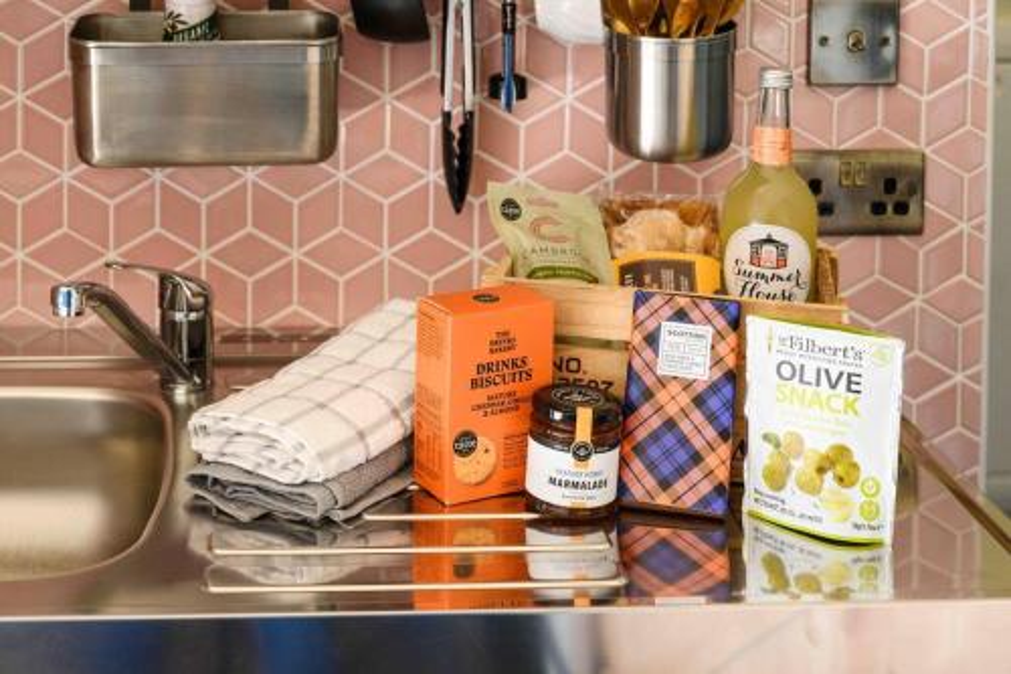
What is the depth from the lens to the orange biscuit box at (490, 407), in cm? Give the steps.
Edge pixels: (486, 286), (479, 500)
Real size across the view: about 16.2 cm
Apparent size = sqrt((486 - 479)^2 + (500 - 286)^2) = 214 px
Focal length: about 2380 px
Depth = focal length * real size / apparent size = 2380 * 16.2 / 214 = 180.2 cm
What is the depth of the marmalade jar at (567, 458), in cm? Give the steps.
Edge pixels: (573, 383), (573, 518)
Real size across the view: about 10.1 cm
Apparent size = 518 - 383 = 135 px
Depth = focal length * real size / apparent size = 2380 * 10.1 / 135 = 178.1 cm
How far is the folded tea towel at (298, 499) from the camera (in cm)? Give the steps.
Edge pixels: (194, 495), (410, 470)
Real size across the view: about 16.6 cm
Apparent size = sqrt((410 - 194)^2 + (495 - 470)^2) = 217 px
Depth = focal length * real size / apparent size = 2380 * 16.6 / 217 = 182.1 cm
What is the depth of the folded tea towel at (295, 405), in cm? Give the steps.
Edge pixels: (191, 449), (415, 320)
Real size across the view: about 20.0 cm
Apparent size = sqrt((415 - 191)^2 + (449 - 320)^2) = 258 px
Depth = focal length * real size / apparent size = 2380 * 20.0 / 258 = 184.5 cm
